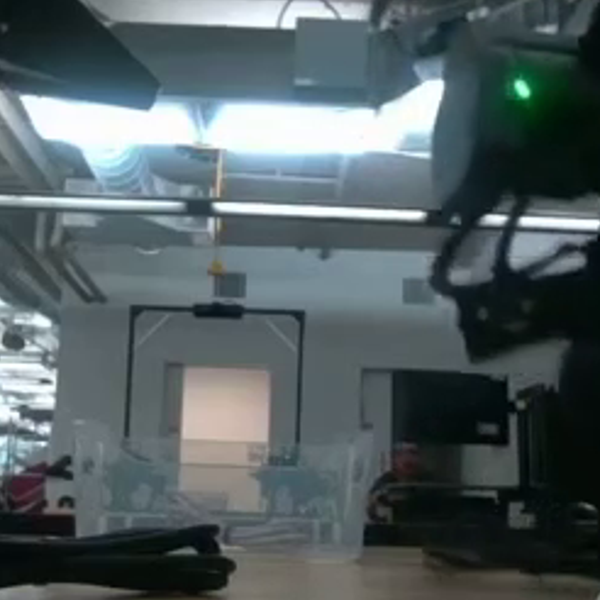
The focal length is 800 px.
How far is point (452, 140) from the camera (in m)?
0.32
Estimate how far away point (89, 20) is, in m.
0.37
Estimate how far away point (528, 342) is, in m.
0.35
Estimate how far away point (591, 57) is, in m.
0.33
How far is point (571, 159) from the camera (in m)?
0.31
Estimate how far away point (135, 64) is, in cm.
39.2
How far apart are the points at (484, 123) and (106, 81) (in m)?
0.19
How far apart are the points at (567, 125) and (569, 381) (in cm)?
10.3
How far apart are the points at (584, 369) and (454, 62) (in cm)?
14.8
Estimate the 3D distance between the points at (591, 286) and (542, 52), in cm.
9.5
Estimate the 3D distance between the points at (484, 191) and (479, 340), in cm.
6.5
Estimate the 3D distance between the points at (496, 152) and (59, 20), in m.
0.22
